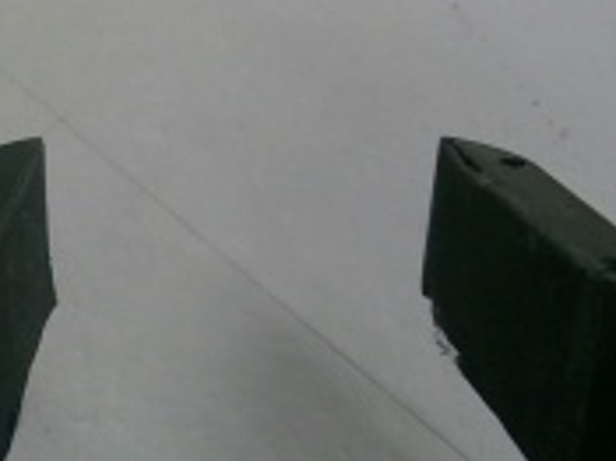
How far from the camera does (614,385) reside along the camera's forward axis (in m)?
0.079

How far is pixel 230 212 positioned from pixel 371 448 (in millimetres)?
51

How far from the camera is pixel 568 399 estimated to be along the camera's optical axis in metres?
0.081

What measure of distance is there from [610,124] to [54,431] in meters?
0.131

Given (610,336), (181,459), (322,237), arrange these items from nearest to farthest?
1. (610,336)
2. (181,459)
3. (322,237)

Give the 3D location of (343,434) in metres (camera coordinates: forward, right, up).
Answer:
(0.139, 0.005, -0.035)

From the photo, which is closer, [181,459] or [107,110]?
[181,459]

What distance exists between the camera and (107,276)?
147 mm

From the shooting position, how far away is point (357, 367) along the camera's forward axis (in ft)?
0.475

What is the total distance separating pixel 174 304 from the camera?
146mm

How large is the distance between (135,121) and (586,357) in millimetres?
113

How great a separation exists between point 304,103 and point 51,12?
6.7 cm

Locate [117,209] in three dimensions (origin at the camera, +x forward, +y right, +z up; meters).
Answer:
(0.154, -0.039, 0.004)

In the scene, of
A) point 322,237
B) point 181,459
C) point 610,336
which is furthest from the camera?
point 322,237

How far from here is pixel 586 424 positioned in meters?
0.080

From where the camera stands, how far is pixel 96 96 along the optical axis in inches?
6.58

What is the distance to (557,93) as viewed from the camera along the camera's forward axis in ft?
0.590

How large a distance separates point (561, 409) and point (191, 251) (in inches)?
3.35

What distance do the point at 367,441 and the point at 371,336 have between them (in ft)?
0.062

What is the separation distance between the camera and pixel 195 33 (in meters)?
0.178

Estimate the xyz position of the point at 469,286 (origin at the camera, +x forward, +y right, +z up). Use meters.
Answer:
(0.097, 0.019, -0.006)

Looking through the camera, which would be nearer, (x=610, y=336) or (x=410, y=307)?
(x=610, y=336)
